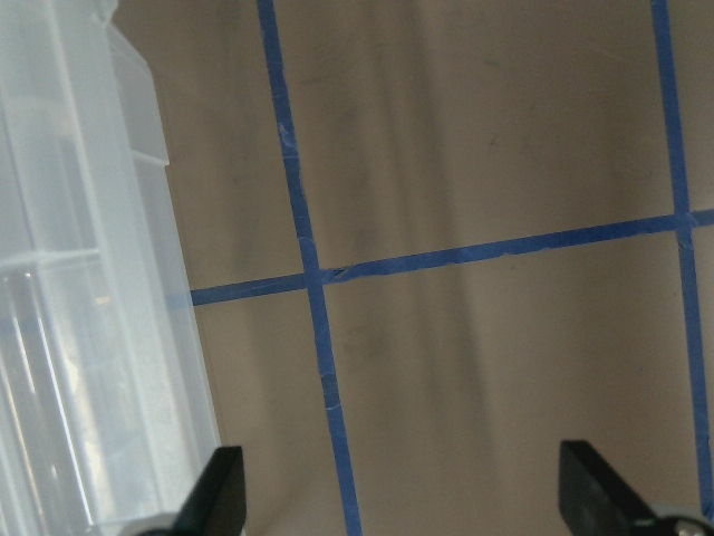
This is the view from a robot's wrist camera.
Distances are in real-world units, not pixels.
(1) Pixel (682, 507) is how far from pixel (386, 18)? No need to be exact.
Solution: About 37 cm
(2) From the viewpoint of this shot, is pixel (356, 265) under 15 cm away?
Solution: No
(3) Along the viewing direction, how far away is pixel (193, 267)? No need to be exact.
Solution: About 32 cm
(4) How much distance separates the camera from pixel (682, 507)? No need to be exact.
Solution: About 34 cm
(5) distance from camera to pixel (675, 200)? No need to be exact.
Solution: About 32 cm
(6) distance pixel (356, 265) and pixel (675, 200)
No need to be exact.
Solution: About 21 cm
(7) Where along the depth axis is pixel (386, 18), counting from the camera? No need to be exact.
Solution: About 31 cm
